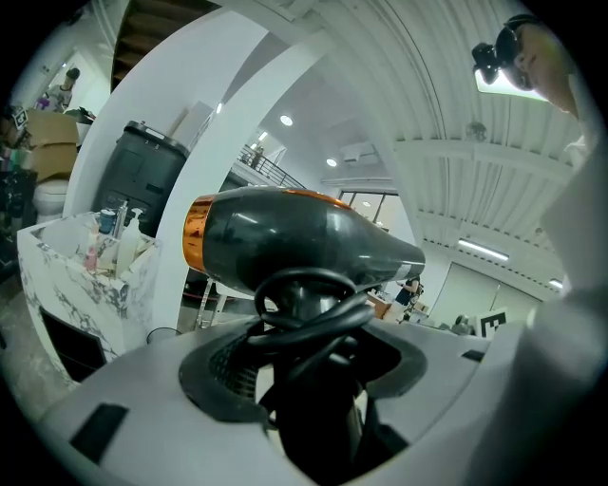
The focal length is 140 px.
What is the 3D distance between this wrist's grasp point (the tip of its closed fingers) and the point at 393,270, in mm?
80

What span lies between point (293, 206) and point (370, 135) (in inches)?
84.16

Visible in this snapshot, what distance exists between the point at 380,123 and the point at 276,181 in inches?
229.86

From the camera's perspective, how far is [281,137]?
221.00 inches

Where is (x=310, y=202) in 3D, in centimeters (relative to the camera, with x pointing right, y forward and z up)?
(0.4, 9.3, 2.8)

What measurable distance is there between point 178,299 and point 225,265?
924mm

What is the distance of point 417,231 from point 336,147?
181.12 inches

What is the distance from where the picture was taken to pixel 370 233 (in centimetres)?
10.2

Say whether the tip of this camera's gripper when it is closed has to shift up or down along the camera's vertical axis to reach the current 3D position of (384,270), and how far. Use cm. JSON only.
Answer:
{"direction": "up", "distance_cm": 3.2}

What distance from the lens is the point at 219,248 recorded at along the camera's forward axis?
84mm

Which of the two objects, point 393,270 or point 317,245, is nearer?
point 317,245

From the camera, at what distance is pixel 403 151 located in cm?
160.6

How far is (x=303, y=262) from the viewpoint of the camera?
8.9cm

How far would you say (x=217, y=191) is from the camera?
2.098 ft

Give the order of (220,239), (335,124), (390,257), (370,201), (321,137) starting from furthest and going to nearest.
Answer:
(370,201) > (321,137) > (335,124) > (390,257) > (220,239)

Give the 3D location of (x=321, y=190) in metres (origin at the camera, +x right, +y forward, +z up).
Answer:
(1.010, 7.782, 3.076)

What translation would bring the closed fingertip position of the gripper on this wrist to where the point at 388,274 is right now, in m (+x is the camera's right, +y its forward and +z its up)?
(0.066, 0.005, 0.027)

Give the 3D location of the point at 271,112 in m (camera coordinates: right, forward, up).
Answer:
(-1.286, 4.410, 5.248)

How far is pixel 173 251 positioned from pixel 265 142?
6.88m

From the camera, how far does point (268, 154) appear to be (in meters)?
5.88

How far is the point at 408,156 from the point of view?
5.370 feet

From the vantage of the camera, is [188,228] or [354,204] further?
[354,204]

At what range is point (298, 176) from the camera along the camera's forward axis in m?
6.97

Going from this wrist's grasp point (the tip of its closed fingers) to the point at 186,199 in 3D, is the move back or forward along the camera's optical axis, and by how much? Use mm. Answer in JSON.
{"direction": "forward", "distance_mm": 452}

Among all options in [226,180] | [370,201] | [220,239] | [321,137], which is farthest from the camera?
[370,201]

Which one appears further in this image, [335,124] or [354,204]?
[354,204]
